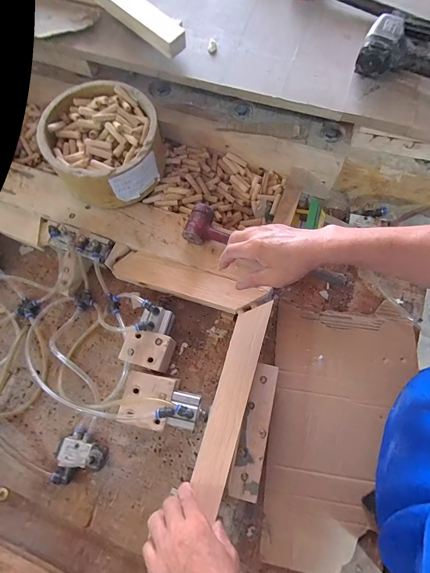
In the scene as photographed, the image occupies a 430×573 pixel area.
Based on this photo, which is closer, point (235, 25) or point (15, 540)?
point (15, 540)

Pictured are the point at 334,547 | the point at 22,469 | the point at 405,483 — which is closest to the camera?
the point at 405,483

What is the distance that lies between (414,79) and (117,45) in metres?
0.57

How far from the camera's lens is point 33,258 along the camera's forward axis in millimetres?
645

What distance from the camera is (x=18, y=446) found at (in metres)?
0.52

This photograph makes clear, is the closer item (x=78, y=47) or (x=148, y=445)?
(x=148, y=445)

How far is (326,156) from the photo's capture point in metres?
0.59

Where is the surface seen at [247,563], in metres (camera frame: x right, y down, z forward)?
(0.051, 0.439, 0.465)

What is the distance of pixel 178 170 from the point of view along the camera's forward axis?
0.66 metres

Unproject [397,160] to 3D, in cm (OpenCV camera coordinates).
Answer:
(36.8, -25.5, 59.2)

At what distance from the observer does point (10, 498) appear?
0.51m

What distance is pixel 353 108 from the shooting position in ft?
1.74

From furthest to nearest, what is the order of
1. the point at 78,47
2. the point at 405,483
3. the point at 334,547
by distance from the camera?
the point at 78,47, the point at 334,547, the point at 405,483

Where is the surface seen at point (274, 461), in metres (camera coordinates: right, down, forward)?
(0.102, 0.302, 0.505)

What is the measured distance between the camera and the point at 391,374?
1.799 feet

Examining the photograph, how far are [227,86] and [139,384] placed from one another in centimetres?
56.3

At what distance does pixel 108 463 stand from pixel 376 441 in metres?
0.47

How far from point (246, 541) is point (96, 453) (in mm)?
285

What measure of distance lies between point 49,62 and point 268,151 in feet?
1.81

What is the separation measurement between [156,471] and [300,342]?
347 millimetres

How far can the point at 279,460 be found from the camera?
506 mm

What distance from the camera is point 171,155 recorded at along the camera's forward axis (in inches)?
25.80

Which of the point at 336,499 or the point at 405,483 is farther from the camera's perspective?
the point at 336,499
